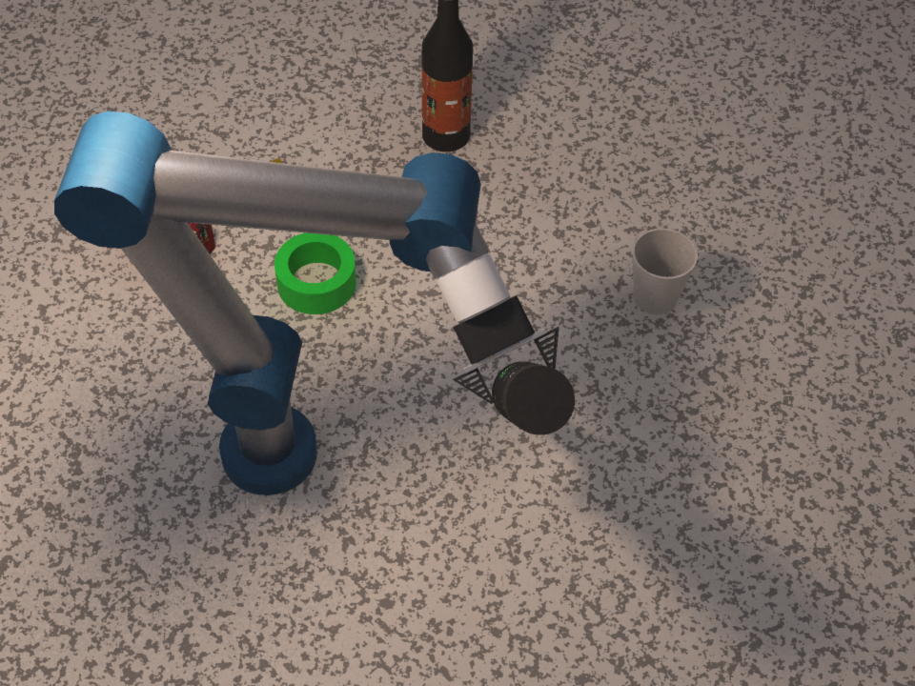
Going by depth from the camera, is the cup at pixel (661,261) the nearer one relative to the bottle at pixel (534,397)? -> No.
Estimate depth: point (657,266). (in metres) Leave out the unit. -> 2.08
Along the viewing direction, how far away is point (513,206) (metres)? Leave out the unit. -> 2.18
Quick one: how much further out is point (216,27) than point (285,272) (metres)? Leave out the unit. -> 0.36
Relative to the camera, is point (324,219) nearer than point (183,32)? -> Yes.
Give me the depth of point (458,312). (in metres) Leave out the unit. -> 1.69
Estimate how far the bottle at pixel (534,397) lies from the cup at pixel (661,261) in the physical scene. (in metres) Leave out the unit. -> 0.57
